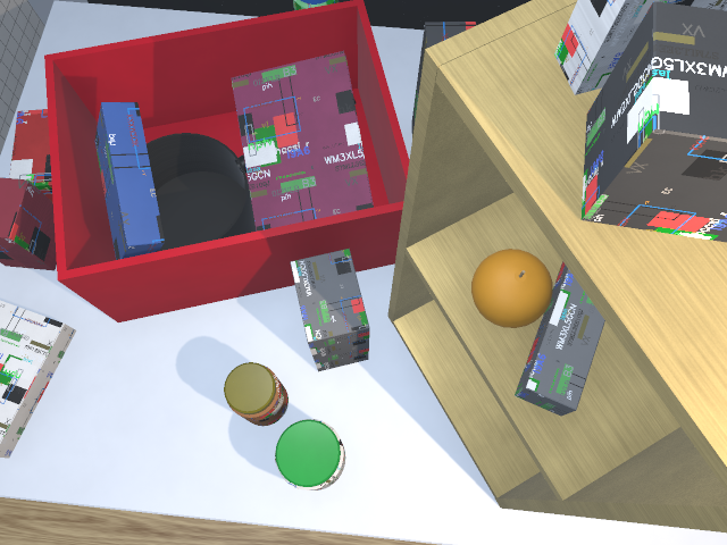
I wonder if the jar at (256, 394) is further away from the camera than the book at (301, 142). Return a boolean.
Answer: false
Please tell me the depth of the spot at (536, 75) as seen from the camera. (in centimetres)
Answer: about 31.7 centimetres
Please give distance of the book at (301, 142) from the spot at (440, 434). (in centimetres)
Answer: about 40.4 centimetres
How far is the box at (127, 181) from where the picture was taken in centimetres?
Answer: about 65.2 centimetres
